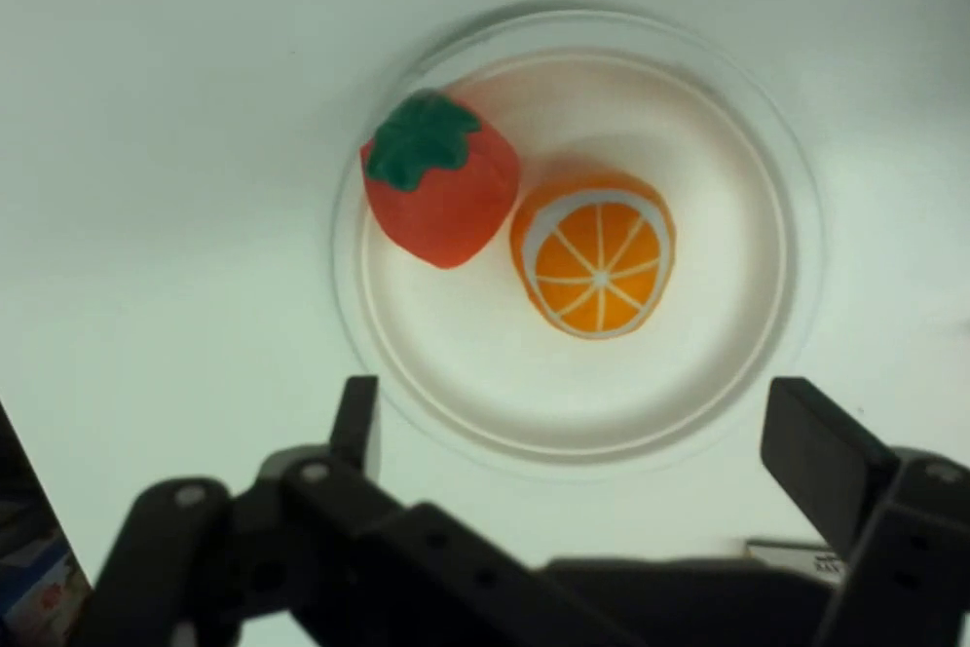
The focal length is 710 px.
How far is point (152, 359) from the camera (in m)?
0.333
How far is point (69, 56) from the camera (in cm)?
28.7
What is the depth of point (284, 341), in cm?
31.5
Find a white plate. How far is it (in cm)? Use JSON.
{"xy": [729, 260], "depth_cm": 26.1}
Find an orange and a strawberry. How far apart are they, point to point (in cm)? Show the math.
Orange: pixel (599, 271), depth ≈ 22.7 cm
Strawberry: pixel (447, 198), depth ≈ 22.8 cm
Difference in the image plane ≈ 5.4 cm
Depth difference = 22.8 - 22.7 = 0.1 cm
Straight-line distance = √(difference in the image plane² + depth difference²) = √(5.4² + 0.1²) = 5.4 cm
